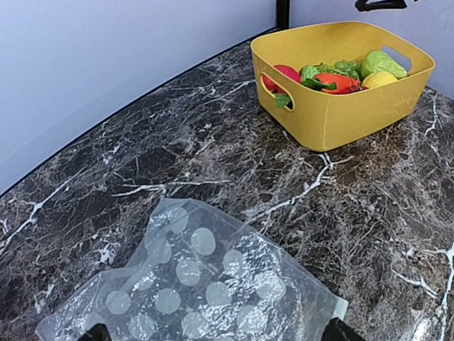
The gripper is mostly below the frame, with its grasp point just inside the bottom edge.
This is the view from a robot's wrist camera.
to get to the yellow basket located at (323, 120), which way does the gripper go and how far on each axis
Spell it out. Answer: right fourteen centimetres, then up one centimetre, then forward thirty-one centimetres
